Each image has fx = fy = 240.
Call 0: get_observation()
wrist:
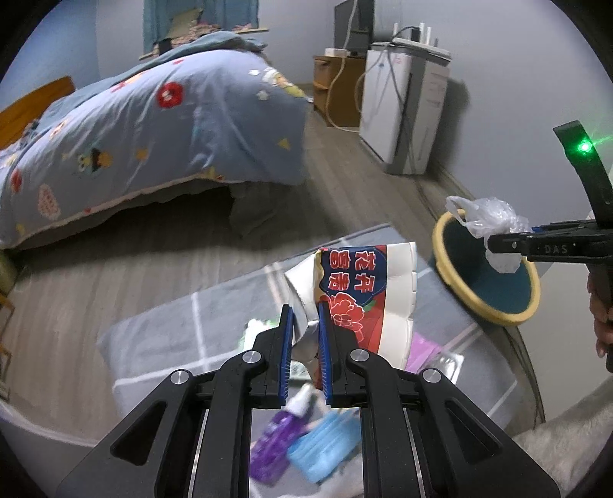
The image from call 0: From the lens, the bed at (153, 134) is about 46.4 centimeters away.
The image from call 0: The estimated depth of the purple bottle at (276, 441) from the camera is 17.7 centimeters.
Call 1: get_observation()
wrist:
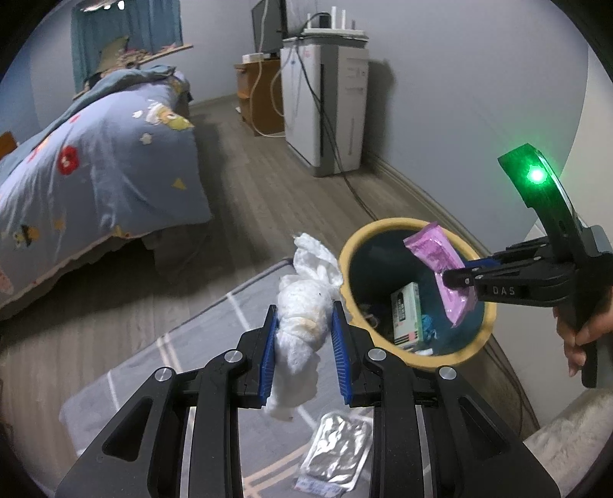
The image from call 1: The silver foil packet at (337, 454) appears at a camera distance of 18.3 centimeters.
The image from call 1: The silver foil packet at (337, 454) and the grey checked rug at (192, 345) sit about 23.2 centimeters from each other.
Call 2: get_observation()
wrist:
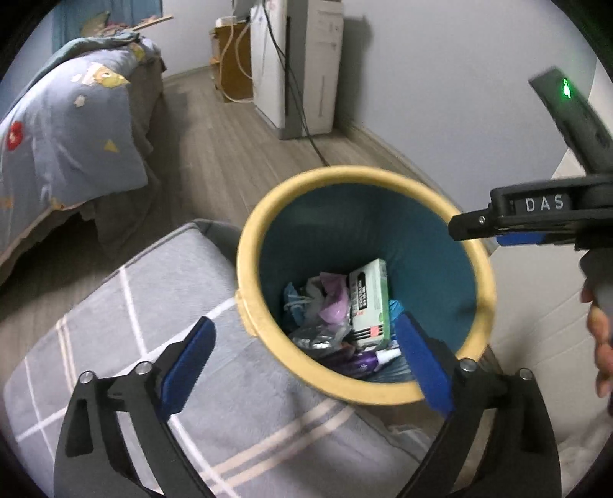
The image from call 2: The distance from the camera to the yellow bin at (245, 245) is 19.9 centimeters.
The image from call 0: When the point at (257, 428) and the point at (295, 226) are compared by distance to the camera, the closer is the point at (257, 428).
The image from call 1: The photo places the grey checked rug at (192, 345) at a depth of 28.0 centimeters.
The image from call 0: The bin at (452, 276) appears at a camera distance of 30.0 centimeters.
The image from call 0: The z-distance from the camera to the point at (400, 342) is 11.2 centimeters.
